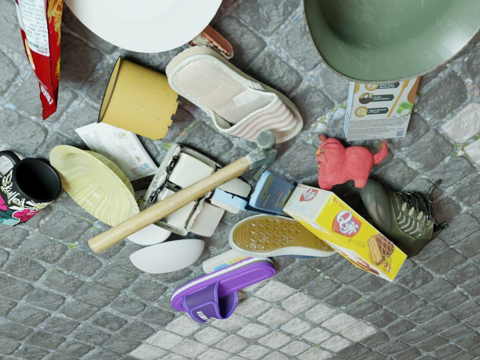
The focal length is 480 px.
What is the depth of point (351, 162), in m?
0.778
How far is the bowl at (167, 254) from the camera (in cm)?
95.2
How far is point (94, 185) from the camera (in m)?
0.793
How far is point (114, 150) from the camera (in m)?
0.793
